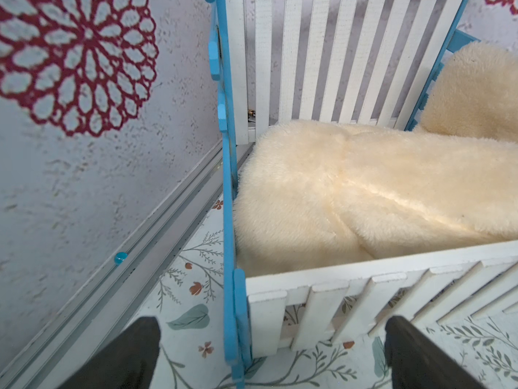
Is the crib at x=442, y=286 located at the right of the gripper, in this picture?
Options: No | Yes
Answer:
Yes
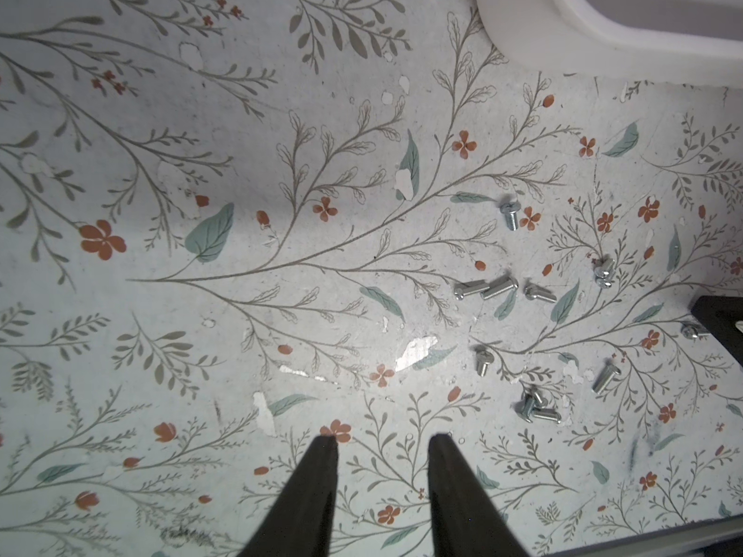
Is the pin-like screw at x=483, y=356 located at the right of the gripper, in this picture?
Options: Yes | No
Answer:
Yes
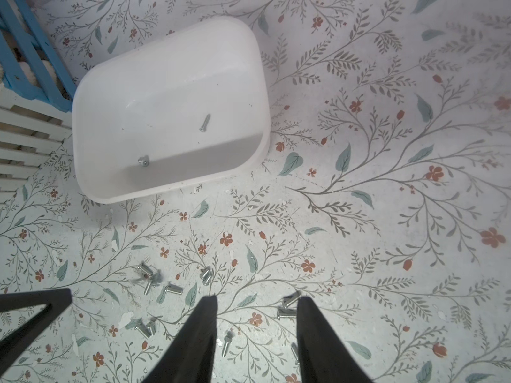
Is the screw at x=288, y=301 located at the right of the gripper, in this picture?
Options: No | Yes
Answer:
Yes
